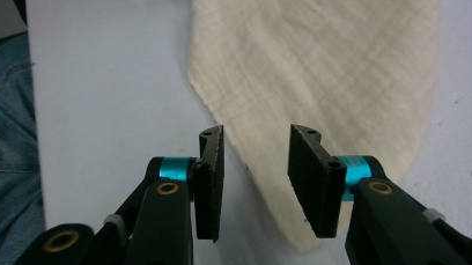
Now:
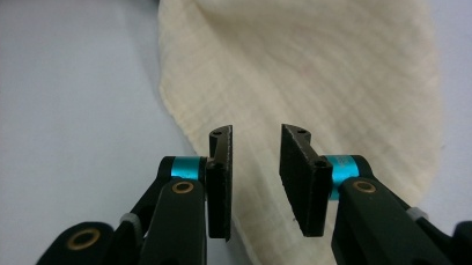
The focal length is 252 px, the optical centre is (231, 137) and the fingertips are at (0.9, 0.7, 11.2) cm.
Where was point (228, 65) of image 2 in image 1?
[246, 35]
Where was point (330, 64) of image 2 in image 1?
[349, 22]
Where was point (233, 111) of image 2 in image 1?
[250, 82]
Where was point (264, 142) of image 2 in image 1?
[282, 110]
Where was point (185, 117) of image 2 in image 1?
[205, 87]
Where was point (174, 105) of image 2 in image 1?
[195, 76]
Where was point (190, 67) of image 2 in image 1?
[211, 38]
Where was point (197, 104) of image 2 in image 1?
[216, 75]
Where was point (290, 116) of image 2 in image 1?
[308, 81]
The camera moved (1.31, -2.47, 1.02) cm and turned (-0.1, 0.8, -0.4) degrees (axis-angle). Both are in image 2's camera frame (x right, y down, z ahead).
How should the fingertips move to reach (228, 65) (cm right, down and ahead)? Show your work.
Same point in image 1: (246, 35)
Lens distortion: small
Without the rotation = (246, 35) rotated by (0.1, -0.8, 0.4) degrees = (243, 35)
Disparity in y = 35 − 65 = -30 px
Pixels from centre = 35 − 137 = -102 px
Depth = (focal length × move down − pixels from centre × move ahead) / disparity = (252 × (-2.47) − (-102) × 1.02) / (-30) = (-622.44 − (-104.04)) / (-30) = -518.4 / (-30) = 17.3 cm
Right of the camera = (x − centre x) × depth / focal length = (228 − 231) × 17.3 / 252 = -0.2 cm
Down from the camera = (y − centre y) × depth / focal length = (65 − 137) × 17.3 / 252 = -4.9 cm
From the fingertips = (right, down, depth) − fingertips = (-0.2, -4.9, 17.3) − (0.9, 0.7, 11.2) = (-1.1, -5.6, 6.1) cm
Between the fingers? no
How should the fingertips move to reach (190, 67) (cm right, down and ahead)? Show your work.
Same point in image 1: (211, 38)
Lens distortion: small
Without the rotation = (211, 38) rotated by (0.1, -0.8, 0.4) degrees = (208, 37)
Disparity in y = 37 − 67 = -30 px
Pixels from centre = 37 − 137 = -100 px
Depth = (focal length × move down − pixels from centre × move ahead) / disparity = (252 × (-2.47) − (-100) × 1.02) / (-30) = (-622.44 − (-102)) / (-30) = -520.44 / (-30) = 17.3 cm
Right of the camera = (x − centre x) × depth / focal length = (190 − 231) × 17.3 / 252 = -2.8 cm
Down from the camera = (y − centre y) × depth / focal length = (67 − 137) × 17.3 / 252 = -4.8 cm
From the fingertips = (right, down, depth) − fingertips = (-2.8, -4.8, 17.3) − (0.9, 0.7, 11.2) = (-3.7, -5.5, 6.1) cm
Between the fingers? no
